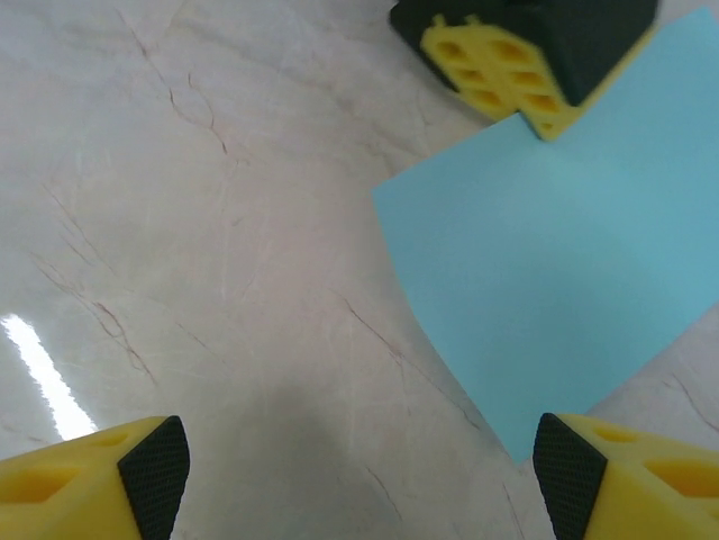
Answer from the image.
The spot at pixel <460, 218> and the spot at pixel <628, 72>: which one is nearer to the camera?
The spot at pixel <460, 218>.

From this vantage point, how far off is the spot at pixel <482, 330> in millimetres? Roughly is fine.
148 mm.

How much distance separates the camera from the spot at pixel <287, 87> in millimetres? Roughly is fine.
167 mm.

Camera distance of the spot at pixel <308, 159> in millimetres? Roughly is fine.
160 mm.

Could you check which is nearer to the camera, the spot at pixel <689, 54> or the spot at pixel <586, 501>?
The spot at pixel <586, 501>.

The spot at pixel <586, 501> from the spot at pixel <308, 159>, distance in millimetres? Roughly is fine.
129 mm.

